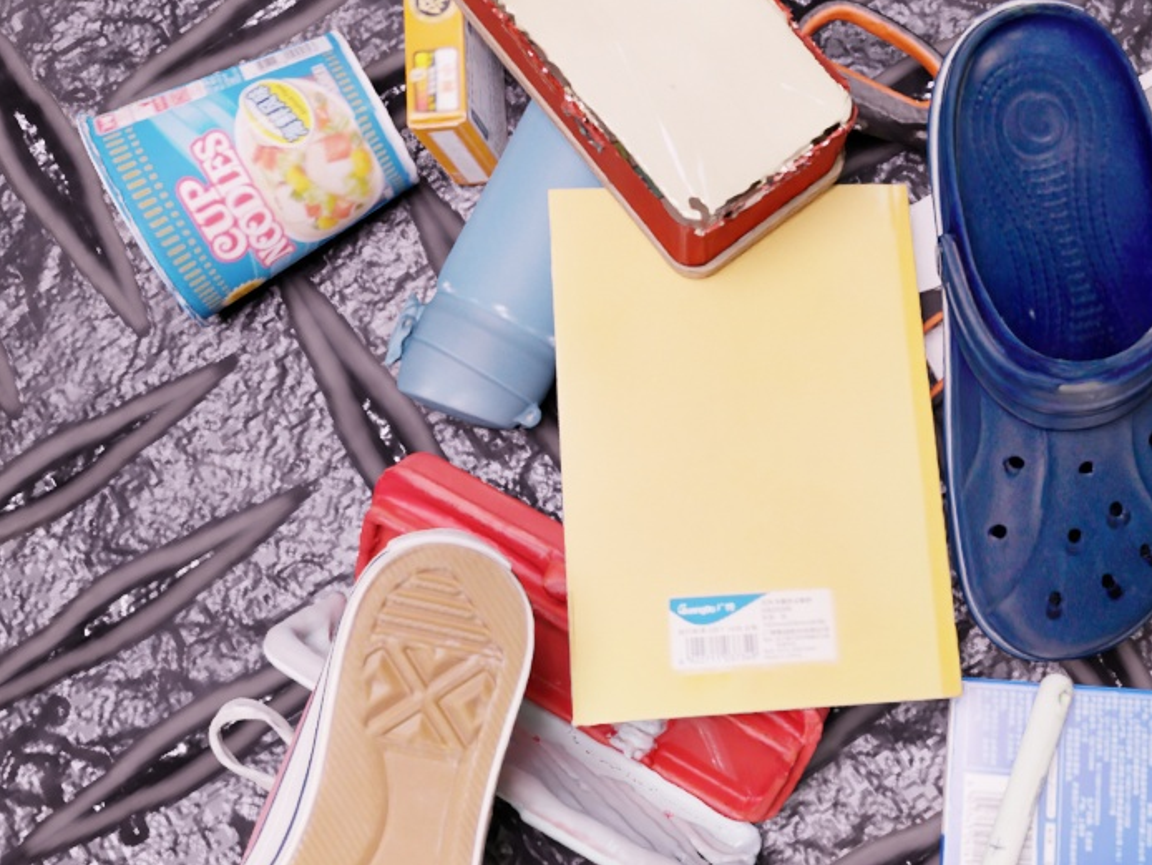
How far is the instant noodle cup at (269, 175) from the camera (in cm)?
63.2
